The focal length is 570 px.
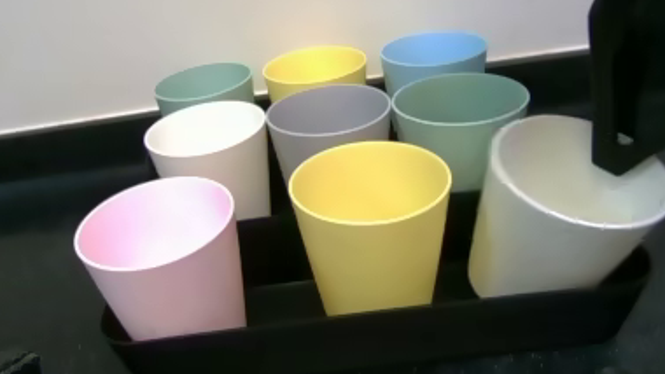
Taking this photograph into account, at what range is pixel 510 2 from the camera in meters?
0.54

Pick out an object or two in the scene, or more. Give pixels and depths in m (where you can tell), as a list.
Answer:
- pink cup [165,261]
- cream cup [559,228]: 0.259 m
- black tray [368,348]: 0.287 m
- yellow cup [370,228]: 0.260 m

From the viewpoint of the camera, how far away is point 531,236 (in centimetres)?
27.0

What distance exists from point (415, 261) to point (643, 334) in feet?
0.44

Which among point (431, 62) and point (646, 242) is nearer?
point (646, 242)

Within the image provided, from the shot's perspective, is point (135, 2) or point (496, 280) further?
point (135, 2)

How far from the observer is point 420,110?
0.40 metres

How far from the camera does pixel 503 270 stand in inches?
11.54

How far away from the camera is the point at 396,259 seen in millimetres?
275

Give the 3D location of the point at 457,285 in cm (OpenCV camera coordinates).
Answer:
(7.5, 6.0, 34.8)

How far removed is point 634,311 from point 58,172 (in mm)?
502

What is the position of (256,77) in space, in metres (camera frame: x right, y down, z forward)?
(-0.074, -0.104, 0.543)

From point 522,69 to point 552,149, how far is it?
0.921 ft

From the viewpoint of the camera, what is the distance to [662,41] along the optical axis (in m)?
0.21

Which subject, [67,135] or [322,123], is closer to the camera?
[322,123]

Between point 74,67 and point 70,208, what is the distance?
13.7cm

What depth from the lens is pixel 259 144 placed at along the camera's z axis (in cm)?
36.6

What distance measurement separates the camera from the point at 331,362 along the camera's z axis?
29.1 cm
